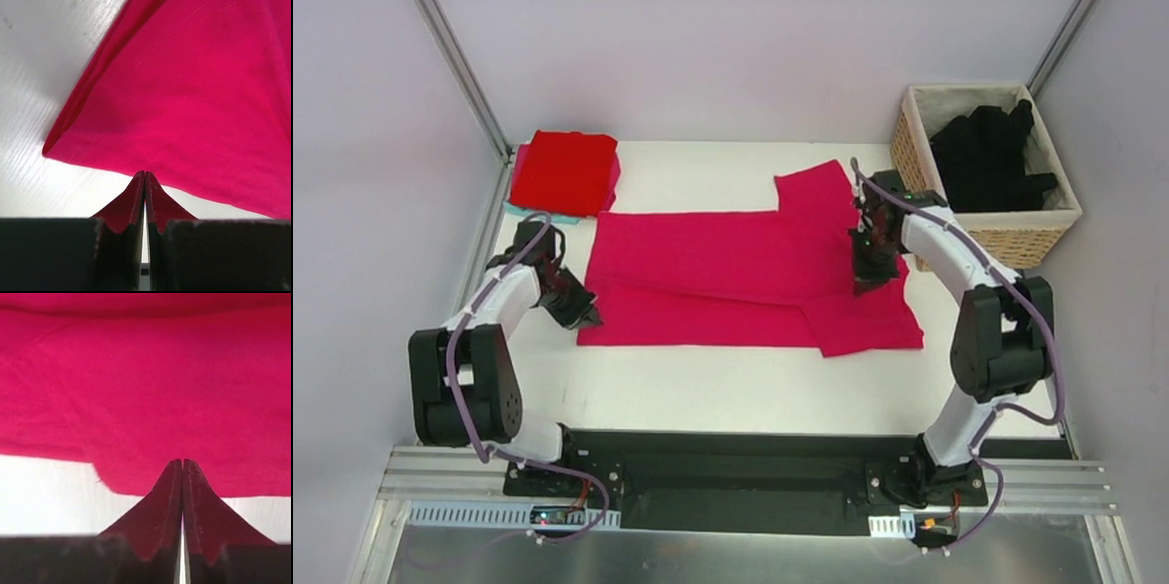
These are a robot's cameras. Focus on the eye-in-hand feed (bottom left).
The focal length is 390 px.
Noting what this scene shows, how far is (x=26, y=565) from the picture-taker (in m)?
0.034

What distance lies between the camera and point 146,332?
0.190 meters

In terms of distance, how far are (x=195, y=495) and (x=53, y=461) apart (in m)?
0.179

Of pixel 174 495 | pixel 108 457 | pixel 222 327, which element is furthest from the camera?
pixel 108 457

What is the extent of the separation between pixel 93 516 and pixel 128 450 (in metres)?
0.081

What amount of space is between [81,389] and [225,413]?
0.267ft

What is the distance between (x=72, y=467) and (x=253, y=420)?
0.127 meters

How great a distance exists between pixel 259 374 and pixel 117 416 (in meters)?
0.086

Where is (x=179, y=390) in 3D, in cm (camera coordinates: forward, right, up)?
(20.7, 1.8, 2.6)

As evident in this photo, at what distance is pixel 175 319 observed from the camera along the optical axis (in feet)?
0.601

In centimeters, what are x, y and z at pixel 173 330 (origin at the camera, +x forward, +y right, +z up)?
(18.6, 1.4, 5.2)

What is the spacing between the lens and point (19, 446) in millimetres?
262

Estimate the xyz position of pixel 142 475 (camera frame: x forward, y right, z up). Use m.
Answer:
(0.253, -0.001, -0.024)

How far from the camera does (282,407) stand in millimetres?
198

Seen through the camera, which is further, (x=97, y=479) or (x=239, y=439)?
(x=97, y=479)

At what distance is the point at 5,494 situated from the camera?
302 mm

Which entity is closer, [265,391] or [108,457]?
[265,391]

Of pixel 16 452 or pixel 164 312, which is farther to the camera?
pixel 16 452

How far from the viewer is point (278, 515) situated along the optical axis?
261 millimetres

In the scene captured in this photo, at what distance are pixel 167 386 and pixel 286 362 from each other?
63mm

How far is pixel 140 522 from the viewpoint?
88 millimetres

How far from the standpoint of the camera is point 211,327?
0.586 ft

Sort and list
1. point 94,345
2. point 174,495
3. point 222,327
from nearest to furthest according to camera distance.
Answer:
point 174,495 < point 222,327 < point 94,345
